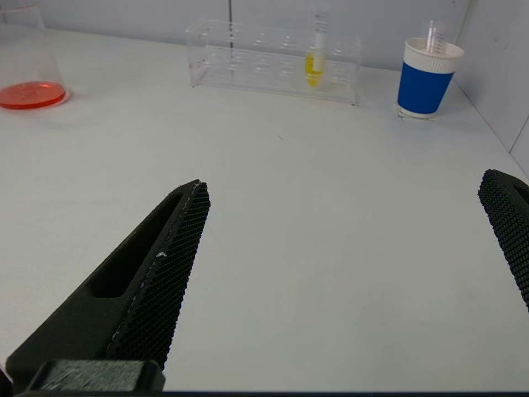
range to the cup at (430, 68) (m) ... 0.456
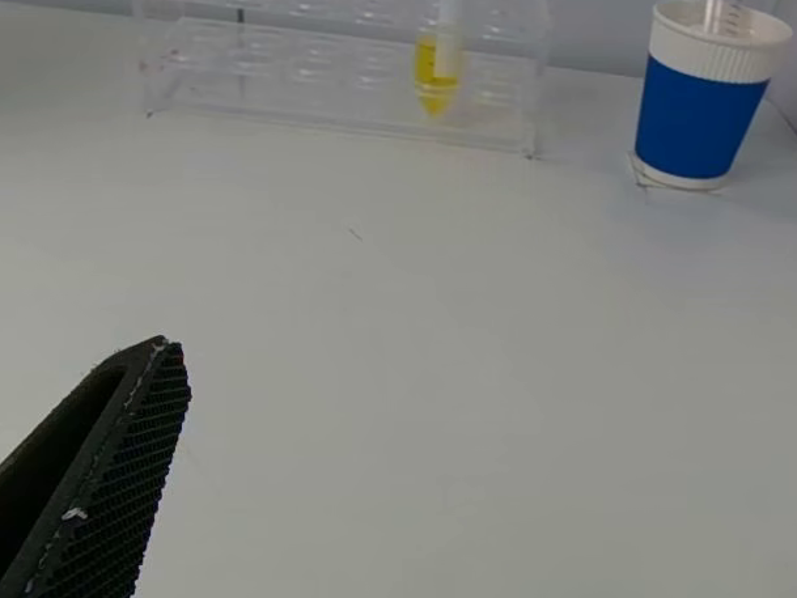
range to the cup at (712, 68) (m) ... 0.455
